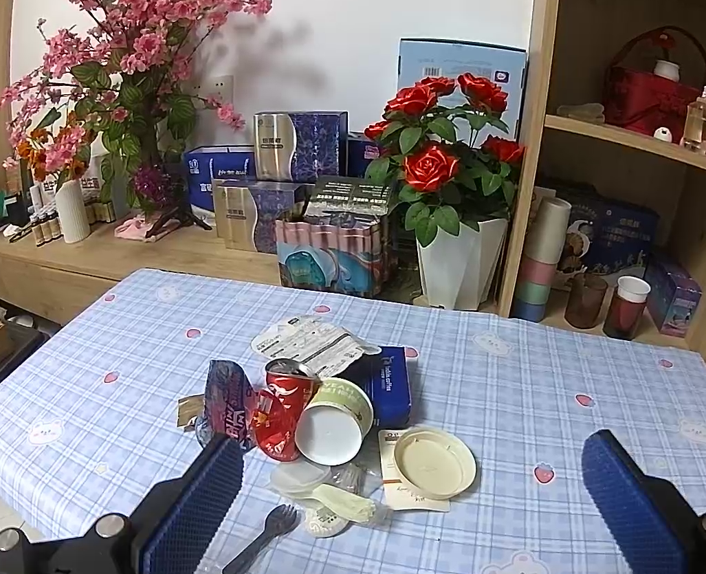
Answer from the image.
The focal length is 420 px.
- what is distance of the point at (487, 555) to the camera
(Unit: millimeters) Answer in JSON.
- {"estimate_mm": 333}
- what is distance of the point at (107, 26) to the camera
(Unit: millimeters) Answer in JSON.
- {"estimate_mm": 777}
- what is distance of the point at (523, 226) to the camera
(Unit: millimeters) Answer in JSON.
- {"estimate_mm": 620}
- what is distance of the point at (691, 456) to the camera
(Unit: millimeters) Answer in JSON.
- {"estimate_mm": 398}
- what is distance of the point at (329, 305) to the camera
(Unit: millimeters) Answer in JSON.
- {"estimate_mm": 742}
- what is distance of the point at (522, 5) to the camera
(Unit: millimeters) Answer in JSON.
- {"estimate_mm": 745}
